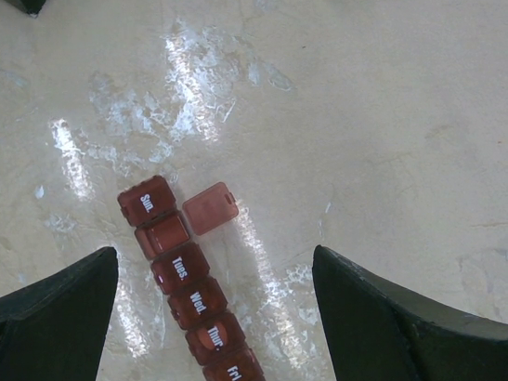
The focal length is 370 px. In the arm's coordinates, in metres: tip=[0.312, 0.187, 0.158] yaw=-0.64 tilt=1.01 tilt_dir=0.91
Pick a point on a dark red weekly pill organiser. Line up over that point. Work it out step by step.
Dark red weekly pill organiser: pixel (232, 372)
Spot straight below the gripper: (211, 257)
Offset right in the picture ≈ 0.016 m
Offset up in the picture ≈ -0.083 m
Picture right, in the arm's axes = (cos(yaw), sin(yaw)) = (cos(-0.64), sin(-0.64)) = (0.802, -0.597)
Picture up, in the arm's axes = (-sin(yaw), cos(yaw)) = (0.597, 0.802)
Move = offset right × picture right + offset up × picture up = 0.016 × (0.802, -0.597) + (-0.083) × (0.597, 0.802) = (-0.037, -0.076) m
Goal = tip + move = (0.312, 0.187) + (-0.037, -0.076) = (0.275, 0.111) m
Length of the move = √((-0.037)² + (-0.076)²) = 0.085 m
Lined up before the move (within 0.02 m)? 0.085 ≥ 0.02, so no
